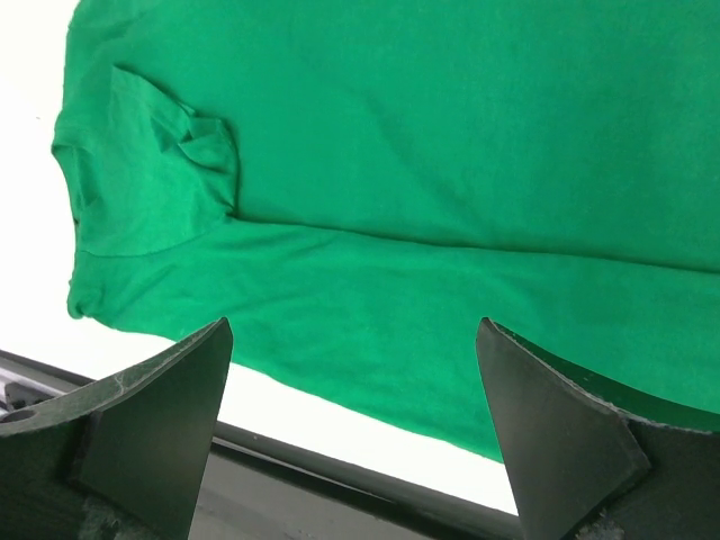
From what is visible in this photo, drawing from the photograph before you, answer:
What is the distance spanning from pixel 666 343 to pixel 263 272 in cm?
25.0

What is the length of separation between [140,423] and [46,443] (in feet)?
0.087

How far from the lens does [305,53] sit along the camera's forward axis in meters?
0.288

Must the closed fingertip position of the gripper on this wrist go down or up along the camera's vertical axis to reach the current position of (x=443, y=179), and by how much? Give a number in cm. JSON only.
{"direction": "up", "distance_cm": 7.4}

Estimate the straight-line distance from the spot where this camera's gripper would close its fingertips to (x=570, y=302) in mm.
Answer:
140

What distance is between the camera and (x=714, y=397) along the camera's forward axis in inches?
8.08

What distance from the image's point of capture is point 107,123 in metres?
0.394

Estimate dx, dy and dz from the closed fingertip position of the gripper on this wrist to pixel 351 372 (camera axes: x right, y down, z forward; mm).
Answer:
(-2, 49, 154)

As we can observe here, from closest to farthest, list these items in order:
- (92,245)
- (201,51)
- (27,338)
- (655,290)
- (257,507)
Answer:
1. (655,290)
2. (201,51)
3. (257,507)
4. (92,245)
5. (27,338)

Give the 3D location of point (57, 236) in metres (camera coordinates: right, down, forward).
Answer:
(-0.329, -0.038, 0.478)

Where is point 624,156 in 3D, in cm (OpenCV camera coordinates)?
(12.9, -5.5, 21.0)

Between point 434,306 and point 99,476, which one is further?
point 434,306

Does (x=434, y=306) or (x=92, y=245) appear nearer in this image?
(x=434, y=306)

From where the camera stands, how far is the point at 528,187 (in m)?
0.233

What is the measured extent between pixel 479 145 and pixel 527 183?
0.110 ft

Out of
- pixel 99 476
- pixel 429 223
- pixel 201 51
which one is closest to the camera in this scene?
pixel 99 476

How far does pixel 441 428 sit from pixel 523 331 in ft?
0.271

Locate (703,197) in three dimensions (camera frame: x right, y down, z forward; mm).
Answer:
(157, -33, 197)

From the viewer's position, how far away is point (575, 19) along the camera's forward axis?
21.2cm

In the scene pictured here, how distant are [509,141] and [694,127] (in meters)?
0.081

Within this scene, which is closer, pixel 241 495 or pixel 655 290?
pixel 655 290

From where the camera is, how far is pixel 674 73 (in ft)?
0.644

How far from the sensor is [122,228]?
393 mm

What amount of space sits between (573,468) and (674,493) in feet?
0.089

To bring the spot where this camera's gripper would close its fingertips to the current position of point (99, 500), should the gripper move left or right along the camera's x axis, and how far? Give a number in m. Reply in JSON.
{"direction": "left", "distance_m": 0.042}

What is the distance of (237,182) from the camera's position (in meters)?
0.330

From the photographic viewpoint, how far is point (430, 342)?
0.893ft
